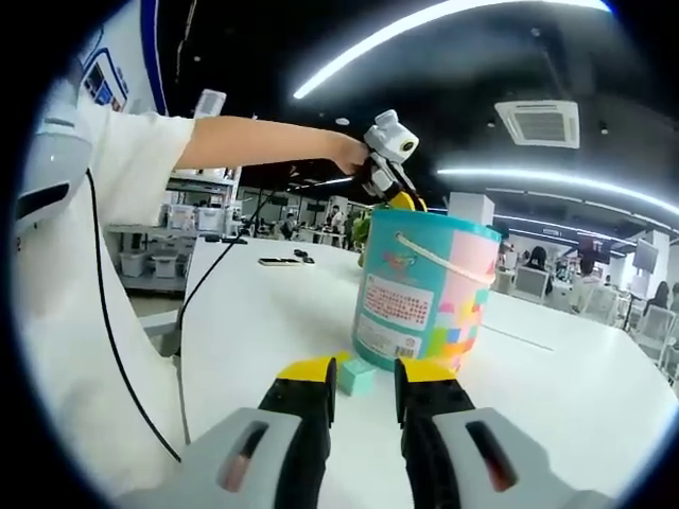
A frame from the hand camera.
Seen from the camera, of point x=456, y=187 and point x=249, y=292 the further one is point x=456, y=187.
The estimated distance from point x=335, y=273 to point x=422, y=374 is 76.9 cm.
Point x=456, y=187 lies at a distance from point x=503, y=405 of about 576.5 cm.
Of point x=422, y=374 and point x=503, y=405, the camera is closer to point x=422, y=374.
